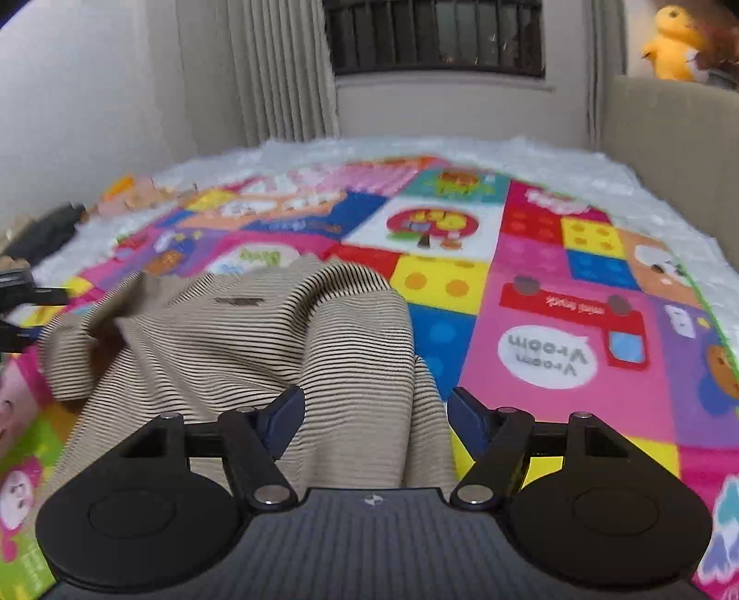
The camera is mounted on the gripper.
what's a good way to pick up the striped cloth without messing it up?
pinch it gently by an edge and lift slowly so it doesn't bunch up or snag.
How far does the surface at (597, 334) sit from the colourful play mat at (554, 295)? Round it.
0.06 m
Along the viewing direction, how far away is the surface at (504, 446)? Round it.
0.07 m
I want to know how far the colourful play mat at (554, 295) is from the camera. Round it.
0.31 m
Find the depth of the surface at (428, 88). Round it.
1.69 m
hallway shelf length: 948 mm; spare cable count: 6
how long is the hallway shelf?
948 mm
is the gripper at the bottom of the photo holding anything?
it doesn't look like it, the jaws are apart with nothing clearly gripped between them.
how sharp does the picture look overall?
a bit soft and blurry
